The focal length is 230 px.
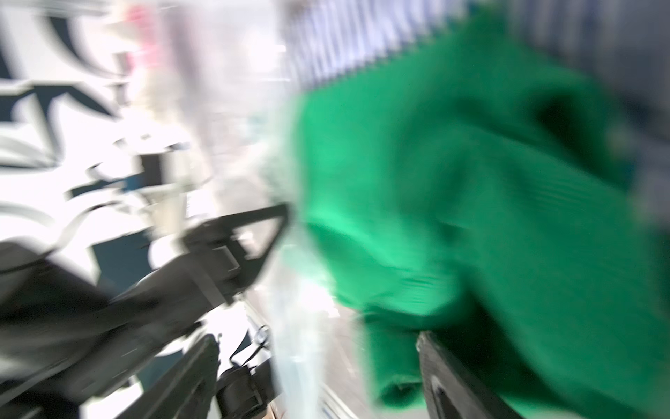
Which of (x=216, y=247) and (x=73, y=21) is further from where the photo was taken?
(x=73, y=21)

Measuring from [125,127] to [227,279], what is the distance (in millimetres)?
634

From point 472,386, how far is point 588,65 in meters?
0.113

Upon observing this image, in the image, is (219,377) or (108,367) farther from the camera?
(219,377)

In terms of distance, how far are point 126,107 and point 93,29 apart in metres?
0.165

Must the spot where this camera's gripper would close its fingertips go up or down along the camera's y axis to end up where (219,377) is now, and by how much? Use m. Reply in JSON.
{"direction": "down", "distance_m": 0.221}

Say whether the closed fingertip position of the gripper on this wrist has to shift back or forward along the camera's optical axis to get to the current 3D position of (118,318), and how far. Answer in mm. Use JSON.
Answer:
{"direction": "forward", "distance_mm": 54}

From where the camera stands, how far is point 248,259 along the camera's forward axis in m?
0.201

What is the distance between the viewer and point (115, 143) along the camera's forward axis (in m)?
0.576

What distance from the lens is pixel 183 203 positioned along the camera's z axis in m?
0.206

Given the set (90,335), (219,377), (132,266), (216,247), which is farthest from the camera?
(132,266)

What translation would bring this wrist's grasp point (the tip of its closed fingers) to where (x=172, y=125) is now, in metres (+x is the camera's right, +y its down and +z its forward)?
(-0.326, -0.216, 0.395)

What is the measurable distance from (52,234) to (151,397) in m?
0.725

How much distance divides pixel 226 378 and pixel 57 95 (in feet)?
2.209

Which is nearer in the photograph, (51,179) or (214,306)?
(214,306)

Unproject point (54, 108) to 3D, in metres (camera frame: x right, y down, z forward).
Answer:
(-0.605, -0.211, 0.517)

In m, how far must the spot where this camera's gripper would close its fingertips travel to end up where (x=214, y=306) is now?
0.132

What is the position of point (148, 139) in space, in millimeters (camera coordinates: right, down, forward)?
(-468, -172, 611)

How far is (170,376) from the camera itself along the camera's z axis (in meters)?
0.074

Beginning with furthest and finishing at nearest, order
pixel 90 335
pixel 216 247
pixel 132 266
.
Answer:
pixel 132 266 → pixel 216 247 → pixel 90 335

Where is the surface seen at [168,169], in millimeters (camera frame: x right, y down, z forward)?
(-138, -33, 203)

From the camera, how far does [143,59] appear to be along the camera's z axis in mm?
452

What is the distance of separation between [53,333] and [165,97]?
47.3 centimetres

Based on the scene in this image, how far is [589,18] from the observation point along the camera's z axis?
0.083 meters

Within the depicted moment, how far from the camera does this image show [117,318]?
5.85 inches

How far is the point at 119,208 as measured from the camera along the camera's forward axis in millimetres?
579

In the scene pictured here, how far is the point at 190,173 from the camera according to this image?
0.209m
